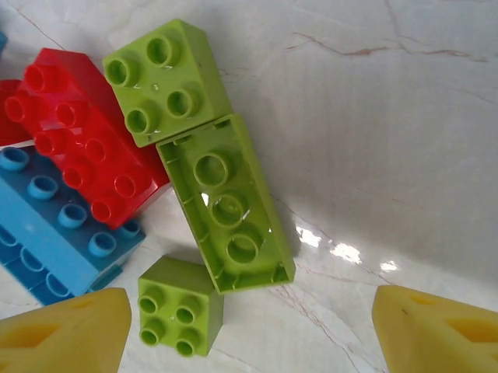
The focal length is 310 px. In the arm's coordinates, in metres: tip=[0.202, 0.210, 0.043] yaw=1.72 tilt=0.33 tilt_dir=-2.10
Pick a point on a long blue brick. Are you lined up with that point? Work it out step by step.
Long blue brick: at (54, 234)
Spot straight below the gripper: (267, 261)
Error right in the image ≈ -0.075 m
Error up in the image ≈ 0.014 m
Image right, in the arm's axes = (cos(yaw), sin(yaw)) = (cos(1.72), sin(1.72)) = (-0.149, 0.989)
Image up, in the arm's axes = (-sin(yaw), cos(yaw)) = (-0.989, -0.149)
Move = error right × image right + error up × image up = -0.075 × (-0.149, 0.989) + 0.014 × (-0.989, -0.149) = (-0.003, -0.076) m
Goal = tip + move = (0.202, 0.210) + (-0.003, -0.076) = (0.199, 0.134) m
Distance to move = √((-0.003)² + (-0.076)²) = 0.076 m
Lined up (within 0.02 m)? 0.076 ≥ 0.02, so no
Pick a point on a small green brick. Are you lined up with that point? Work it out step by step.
Small green brick: at (180, 315)
Spot straight below the gripper: (267, 261)
Error right in the image ≈ -0.033 m
Error up in the image ≈ -0.021 m
Image right, in the arm's axes = (cos(yaw), sin(yaw)) = (cos(1.72), sin(1.72)) = (-0.149, 0.989)
Image up, in the arm's axes = (-sin(yaw), cos(yaw)) = (-0.989, -0.149)
Move = error right × image right + error up × image up = -0.033 × (-0.149, 0.989) + (-0.021) × (-0.989, -0.149) = (0.026, -0.030) m
Goal = tip + move = (0.202, 0.210) + (0.026, -0.030) = (0.228, 0.180) m
Distance to move = √(0.026² + (-0.030)²) = 0.040 m
Lined up (within 0.02 m)? 0.040 ≥ 0.02, so no
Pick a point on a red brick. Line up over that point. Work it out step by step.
Red brick: at (86, 132)
Spot straight below the gripper: (267, 261)
Error right in the image ≈ -0.064 m
Error up in the image ≈ 0.050 m
Image right, in the arm's axes = (cos(yaw), sin(yaw)) = (cos(1.72), sin(1.72)) = (-0.149, 0.989)
Image up, in the arm's axes = (-sin(yaw), cos(yaw)) = (-0.989, -0.149)
Move = error right × image right + error up × image up = -0.064 × (-0.149, 0.989) + 0.050 × (-0.989, -0.149) = (-0.040, -0.071) m
Goal = tip + move = (0.202, 0.210) + (-0.040, -0.071) = (0.162, 0.139) m
Distance to move = √((-0.040)² + (-0.071)²) = 0.081 m
Already lined up (within 0.02 m)? 0.081 ≥ 0.02, so no
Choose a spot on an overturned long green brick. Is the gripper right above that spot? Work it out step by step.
Overturned long green brick: at (226, 205)
Spot straight below the gripper: (267, 261)
Error right in the image ≈ -0.015 m
Error up in the image ≈ 0.022 m
Image right, in the arm's axes = (cos(yaw), sin(yaw)) = (cos(1.72), sin(1.72)) = (-0.149, 0.989)
Image up, in the arm's axes = (-sin(yaw), cos(yaw)) = (-0.989, -0.149)
Move = error right × image right + error up × image up = -0.015 × (-0.149, 0.989) + 0.022 × (-0.989, -0.149) = (-0.020, -0.018) m
Goal = tip + move = (0.202, 0.210) + (-0.020, -0.018) = (0.182, 0.192) m
Distance to move = √((-0.020)² + (-0.018)²) = 0.027 m
Lined up (within 0.02 m)? 0.027 ≥ 0.02, so no
